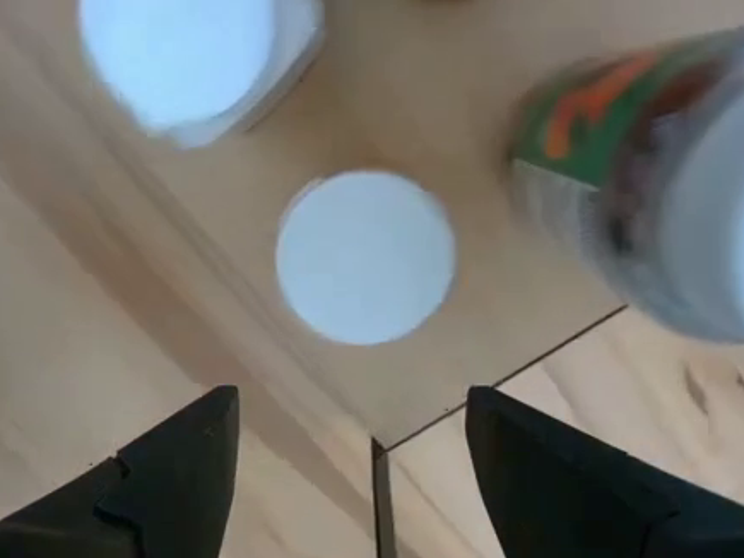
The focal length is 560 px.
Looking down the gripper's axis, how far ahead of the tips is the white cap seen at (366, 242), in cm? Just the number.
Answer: 4
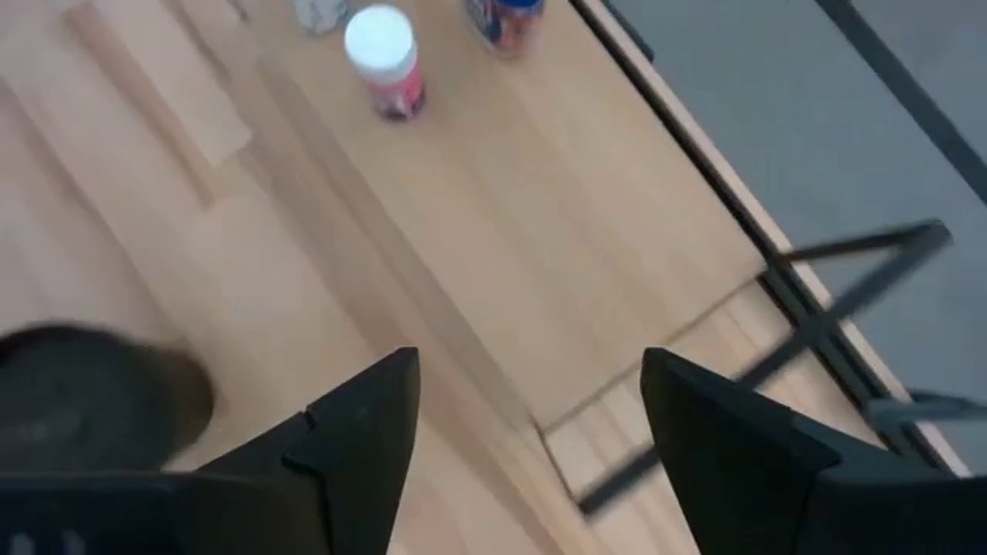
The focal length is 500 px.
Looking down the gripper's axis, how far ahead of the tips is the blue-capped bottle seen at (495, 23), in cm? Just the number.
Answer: 26
